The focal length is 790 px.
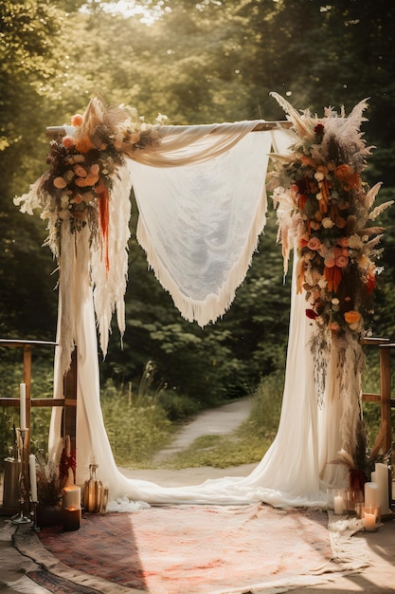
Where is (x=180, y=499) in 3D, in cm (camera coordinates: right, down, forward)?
(-10, 123, 481)

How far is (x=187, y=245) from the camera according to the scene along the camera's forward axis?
5.06 meters

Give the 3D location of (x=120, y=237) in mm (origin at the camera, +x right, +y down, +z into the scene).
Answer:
(-473, -365, 4875)

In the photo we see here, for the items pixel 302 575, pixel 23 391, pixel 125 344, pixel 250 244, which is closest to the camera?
pixel 302 575

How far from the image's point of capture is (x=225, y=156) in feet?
16.6

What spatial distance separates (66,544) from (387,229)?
24.3ft

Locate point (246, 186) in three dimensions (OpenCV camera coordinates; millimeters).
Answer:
(313, -700, 5020)

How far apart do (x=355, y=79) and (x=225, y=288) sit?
21.4 feet

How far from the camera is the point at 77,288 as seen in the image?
4.64 metres

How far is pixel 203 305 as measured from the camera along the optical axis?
5012mm

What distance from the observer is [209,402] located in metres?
9.95

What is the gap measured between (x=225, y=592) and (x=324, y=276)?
82.4 inches

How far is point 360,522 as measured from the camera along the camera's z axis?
4051 mm

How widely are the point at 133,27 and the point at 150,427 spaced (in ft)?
20.3

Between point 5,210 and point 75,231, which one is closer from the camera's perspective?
point 75,231

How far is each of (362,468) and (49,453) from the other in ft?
5.83

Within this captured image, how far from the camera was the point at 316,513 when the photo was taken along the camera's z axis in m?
4.41

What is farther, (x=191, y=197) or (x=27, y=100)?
(x=27, y=100)

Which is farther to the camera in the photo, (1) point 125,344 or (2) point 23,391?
(1) point 125,344

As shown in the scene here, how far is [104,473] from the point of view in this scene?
4.68 metres

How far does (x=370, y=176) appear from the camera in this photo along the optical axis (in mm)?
10562

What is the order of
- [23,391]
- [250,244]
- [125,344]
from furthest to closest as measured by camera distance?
[125,344]
[250,244]
[23,391]

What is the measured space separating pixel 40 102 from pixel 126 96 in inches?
47.0
